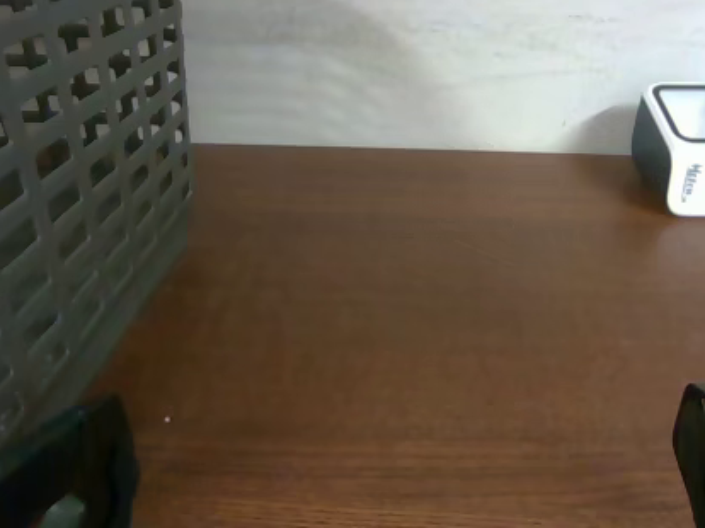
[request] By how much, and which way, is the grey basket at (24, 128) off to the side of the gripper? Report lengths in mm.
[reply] Left: 161 millimetres.
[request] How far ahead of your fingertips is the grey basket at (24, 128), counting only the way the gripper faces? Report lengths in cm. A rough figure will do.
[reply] 15 centimetres.
